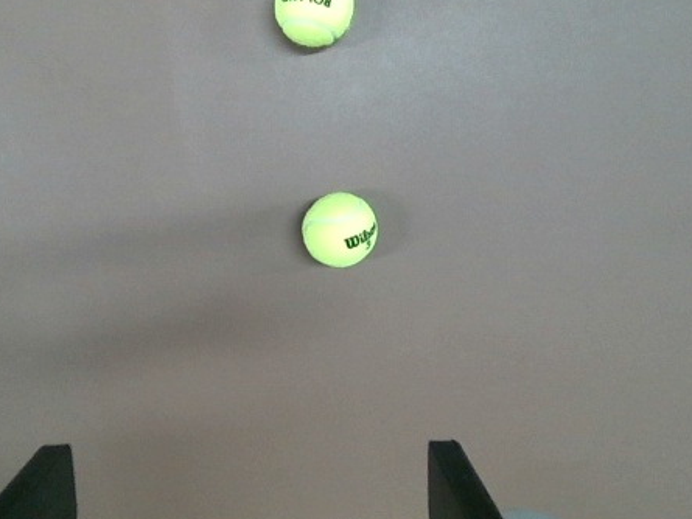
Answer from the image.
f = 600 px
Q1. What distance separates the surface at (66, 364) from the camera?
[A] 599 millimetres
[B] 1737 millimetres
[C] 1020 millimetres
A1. [A] 599 millimetres

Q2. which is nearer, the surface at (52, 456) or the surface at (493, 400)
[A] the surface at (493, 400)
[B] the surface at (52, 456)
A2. [B] the surface at (52, 456)

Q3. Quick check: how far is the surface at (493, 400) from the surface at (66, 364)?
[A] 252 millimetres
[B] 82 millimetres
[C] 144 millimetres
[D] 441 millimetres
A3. [D] 441 millimetres

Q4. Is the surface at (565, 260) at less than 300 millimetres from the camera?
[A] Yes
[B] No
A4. [B] No

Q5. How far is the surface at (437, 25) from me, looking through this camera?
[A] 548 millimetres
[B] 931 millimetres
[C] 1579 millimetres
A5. [A] 548 millimetres

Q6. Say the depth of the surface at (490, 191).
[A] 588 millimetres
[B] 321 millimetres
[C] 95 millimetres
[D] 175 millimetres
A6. [A] 588 millimetres

